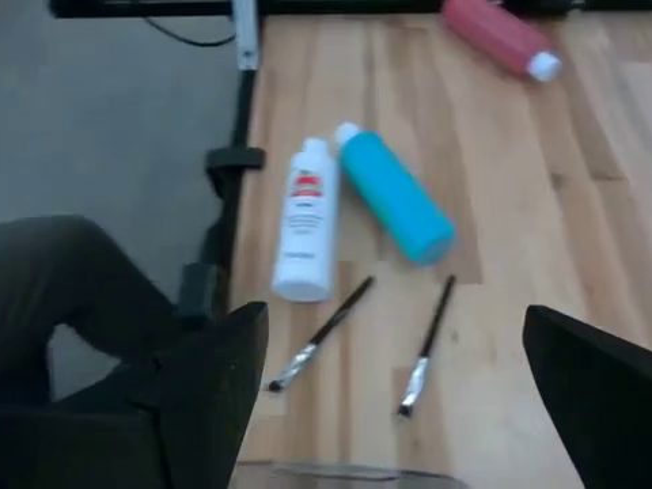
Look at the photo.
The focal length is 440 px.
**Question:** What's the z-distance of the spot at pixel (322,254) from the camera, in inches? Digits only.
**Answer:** 14.6

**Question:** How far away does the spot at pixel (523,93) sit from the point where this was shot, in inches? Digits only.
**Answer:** 20.2

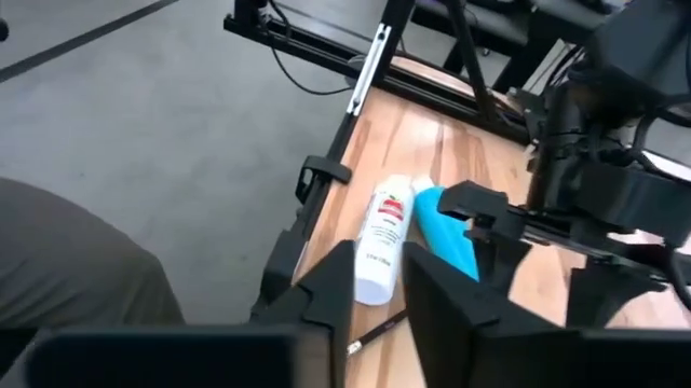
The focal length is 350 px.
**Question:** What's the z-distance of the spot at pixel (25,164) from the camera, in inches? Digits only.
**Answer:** 49.9

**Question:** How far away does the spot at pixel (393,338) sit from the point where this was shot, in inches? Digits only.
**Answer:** 13.0

